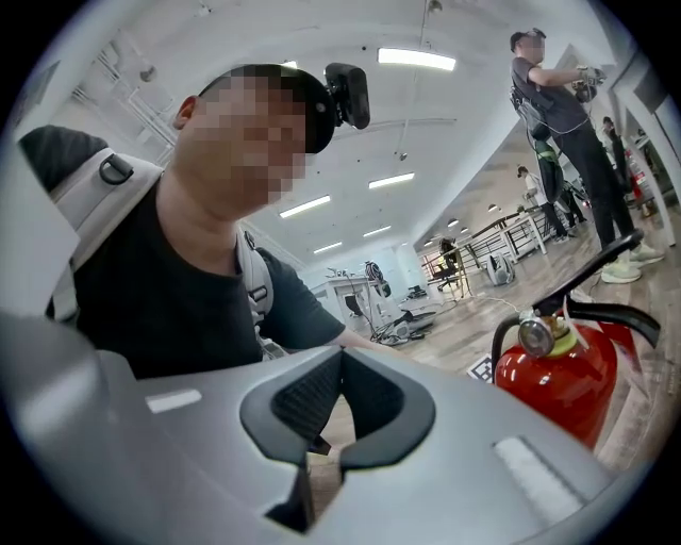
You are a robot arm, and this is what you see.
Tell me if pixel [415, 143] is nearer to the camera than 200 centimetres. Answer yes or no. No
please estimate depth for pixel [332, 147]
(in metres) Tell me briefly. Seen from the camera, pixel [332, 147] lies at a depth of 2.939 metres.
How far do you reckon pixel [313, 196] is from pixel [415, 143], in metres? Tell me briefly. Pixel [415, 143] lies at a distance from pixel [313, 196] of about 3.035 metres.
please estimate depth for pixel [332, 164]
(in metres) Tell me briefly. Measured from the camera, pixel [332, 164] is 3.439 metres away.
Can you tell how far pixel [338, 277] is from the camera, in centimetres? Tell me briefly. From the lens, pixel [338, 277] is about 144.5 centimetres away.
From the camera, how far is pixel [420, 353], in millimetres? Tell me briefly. The distance from the camera to pixel [420, 353] is 1001 millimetres.
